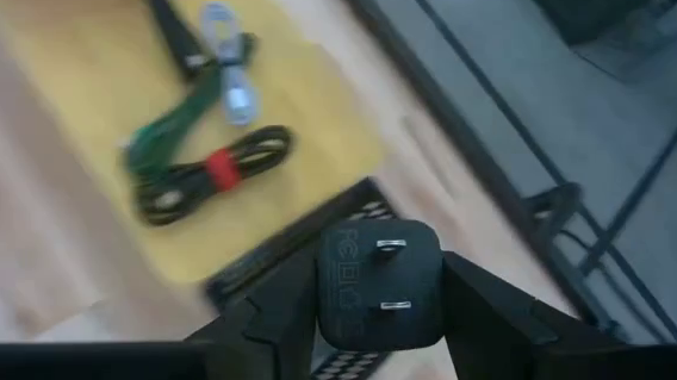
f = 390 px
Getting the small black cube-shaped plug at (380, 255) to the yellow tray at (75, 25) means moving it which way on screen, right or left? left
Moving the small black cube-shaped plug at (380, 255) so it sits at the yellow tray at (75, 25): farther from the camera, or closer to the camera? farther
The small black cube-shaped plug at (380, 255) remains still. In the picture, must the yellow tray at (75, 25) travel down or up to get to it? down
